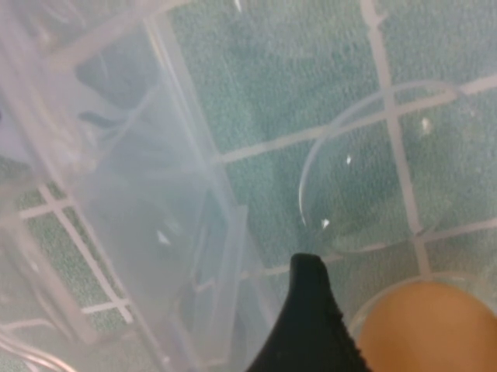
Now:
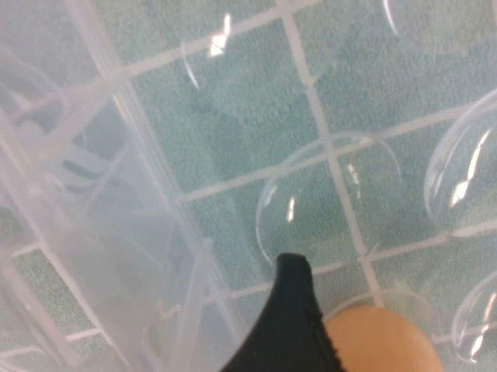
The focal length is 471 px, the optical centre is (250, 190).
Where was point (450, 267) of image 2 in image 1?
out of view
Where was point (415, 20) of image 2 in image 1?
out of view
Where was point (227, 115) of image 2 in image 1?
[272, 62]
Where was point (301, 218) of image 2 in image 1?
[348, 189]
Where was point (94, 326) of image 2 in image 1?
[109, 300]
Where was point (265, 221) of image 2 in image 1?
[307, 190]
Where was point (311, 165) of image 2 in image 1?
[367, 126]
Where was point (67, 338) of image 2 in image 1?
[81, 310]
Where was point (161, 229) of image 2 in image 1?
[188, 195]
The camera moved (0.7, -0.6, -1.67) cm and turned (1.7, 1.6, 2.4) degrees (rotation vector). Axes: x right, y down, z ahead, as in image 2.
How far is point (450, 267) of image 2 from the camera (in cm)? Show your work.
In image 1: out of view, so can't triangulate
Depth ≈ 14.4 cm
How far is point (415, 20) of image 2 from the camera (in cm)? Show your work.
In image 1: out of view, so can't triangulate
Depth ≈ 11.1 cm
